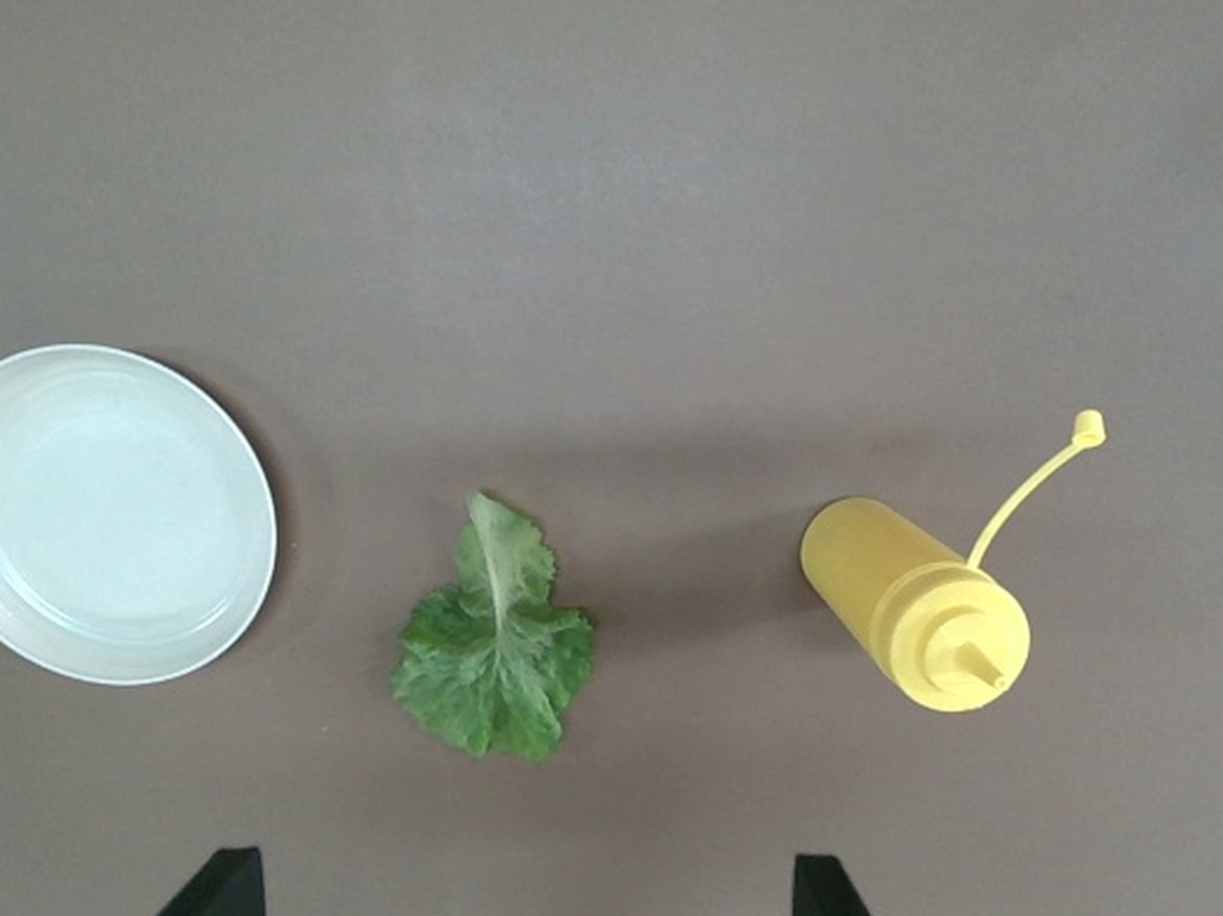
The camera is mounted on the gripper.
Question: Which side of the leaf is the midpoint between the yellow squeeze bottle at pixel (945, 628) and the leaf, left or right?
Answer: Right.

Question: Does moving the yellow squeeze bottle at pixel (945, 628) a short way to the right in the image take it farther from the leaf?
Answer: Yes.

